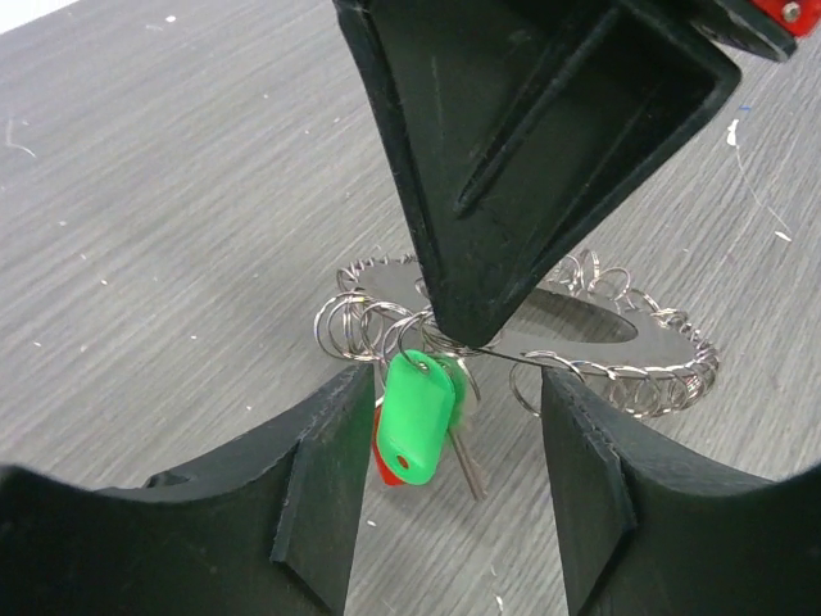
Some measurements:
**Question:** How far are the pincers' tips from the light green plastic-headed key located at (420, 390)? Answer in millimeters. Roughly is fine.
**Answer:** Estimated at 11 mm.

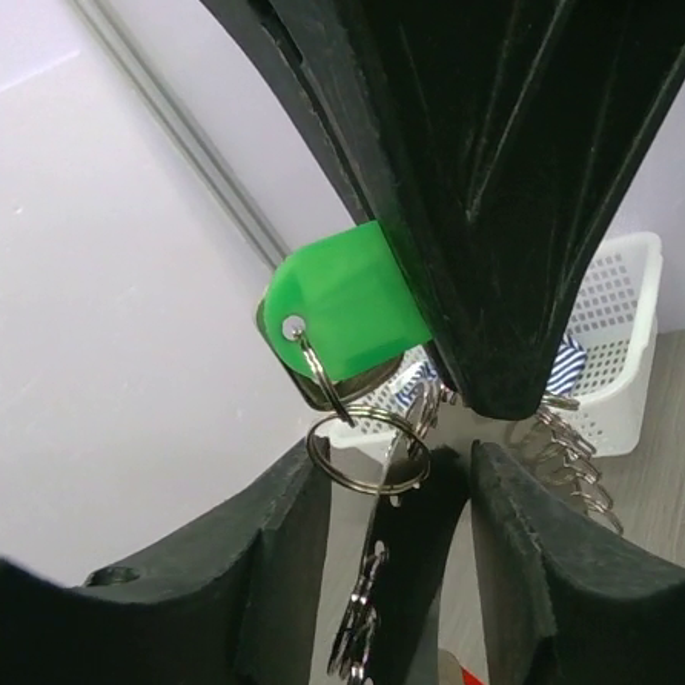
**Question:** How far are the pincers' tips from the green key? Answer in millimeters. Roughly is fine.
**Answer:** Estimated at 56 mm.

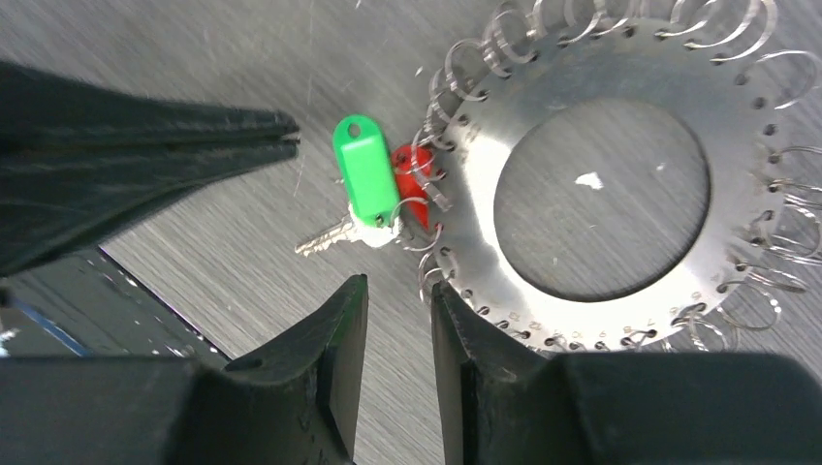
**Question:** How far are the pincers' tips from the light green plastic-headed key? Answer in millimeters. Roughly is fine.
**Answer:** Estimated at 60 mm.

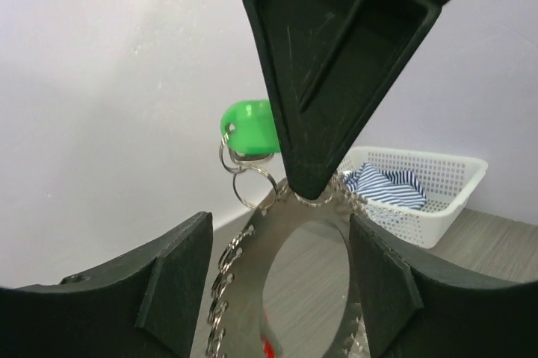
**Question:** How far are the pincers' tips from the green key? Answer in millimeters. Roughly is fine.
**Answer:** Estimated at 49 mm.

